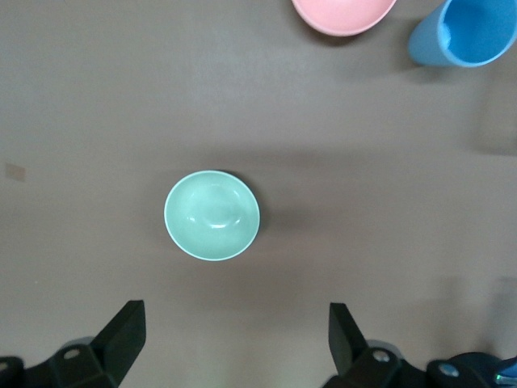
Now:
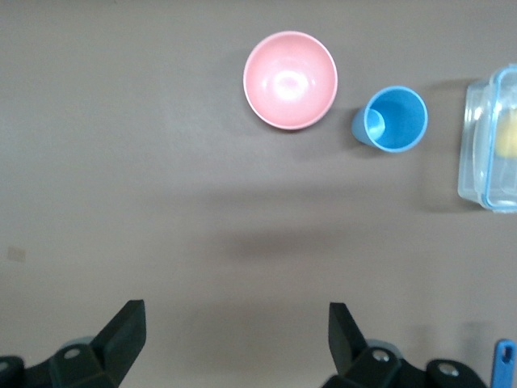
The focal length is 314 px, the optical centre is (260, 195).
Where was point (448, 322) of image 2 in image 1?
[482, 276]
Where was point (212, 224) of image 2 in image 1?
[235, 150]
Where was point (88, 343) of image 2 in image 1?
on the gripper
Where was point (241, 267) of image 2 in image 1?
[263, 201]
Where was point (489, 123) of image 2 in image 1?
out of view
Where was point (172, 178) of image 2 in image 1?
[191, 93]
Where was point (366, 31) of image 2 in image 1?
out of view
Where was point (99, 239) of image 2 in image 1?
[107, 161]
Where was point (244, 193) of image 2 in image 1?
[273, 117]
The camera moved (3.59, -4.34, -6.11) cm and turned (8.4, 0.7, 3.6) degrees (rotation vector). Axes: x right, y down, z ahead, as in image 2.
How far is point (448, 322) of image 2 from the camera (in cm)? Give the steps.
In image 1: (482, 276)
Lens distortion: small
With the camera's turn undone = (482, 276) rotated by (-8.4, -0.7, -3.6) degrees = (493, 311)
Parallax in x = 493 − 448 = 45 px
Pixels from centre = 493 − 260 = 233 px
Depth = (focal length × move right − pixels from centre × move ahead) / parallax = (314 × 3.59 − 233 × (-6.11)) / 45 = (1127.26 − (-1423.63)) / 45 = 2550.89 / 45 = 56.7 cm
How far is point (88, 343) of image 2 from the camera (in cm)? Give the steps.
In image 1: it moves with the camera, so can't triangulate
Depth by eye ≈ 11.2 cm
